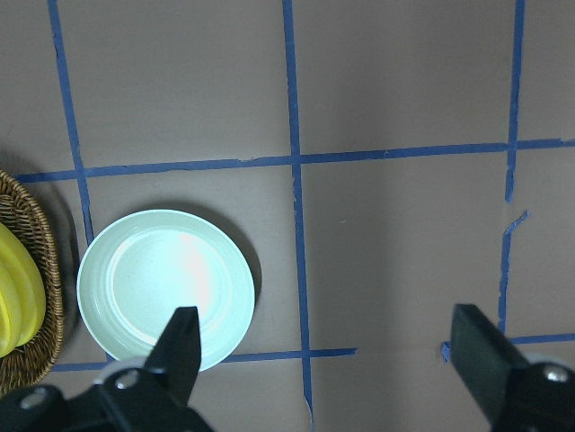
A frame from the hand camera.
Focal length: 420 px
Relative to the camera, the point at [365, 366] sits at a depth of 20 inches.
Looking through the camera, the point at [242, 240] is about 19 inches away.
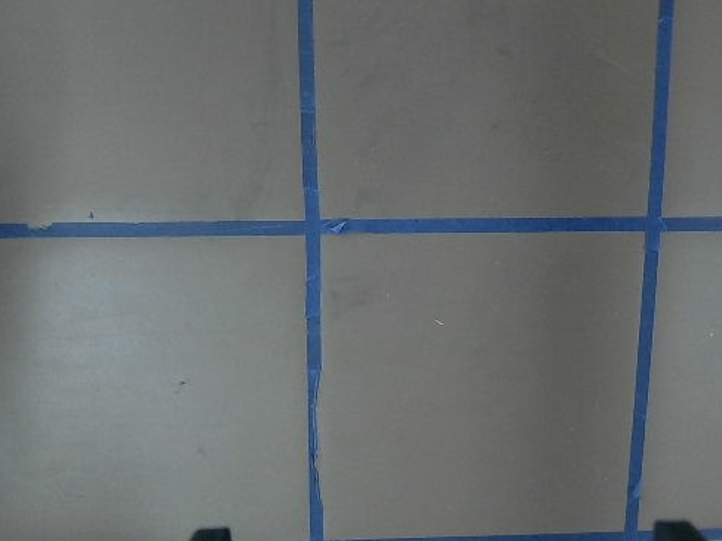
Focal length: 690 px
Relative to the camera, the point at [583, 301] sits at a depth of 19 inches.
Looking through the camera, the point at [401, 131] is about 18 inches away.
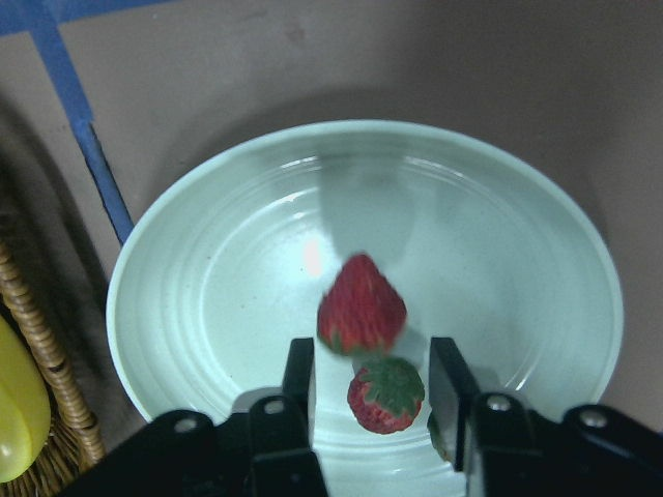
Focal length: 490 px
Relative to the camera, the point at [373, 442] sits at a depth of 9 inches.
Looking through the camera, the point at [45, 481] is about 10 inches away.
